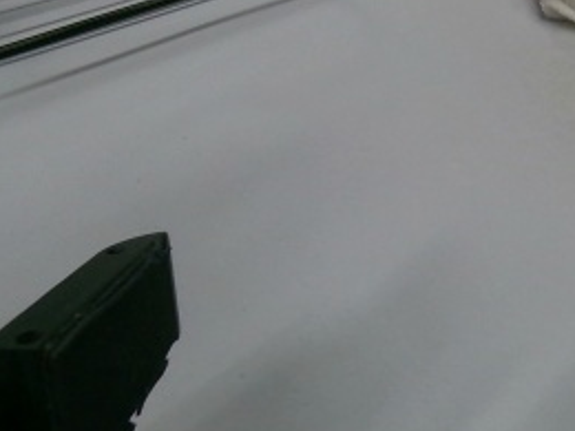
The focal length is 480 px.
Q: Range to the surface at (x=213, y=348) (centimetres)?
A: 13.9 cm
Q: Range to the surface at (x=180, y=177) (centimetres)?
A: 17.8 cm
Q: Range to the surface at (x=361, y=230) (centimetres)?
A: 16.4 cm
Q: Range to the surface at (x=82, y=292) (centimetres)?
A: 7.3 cm
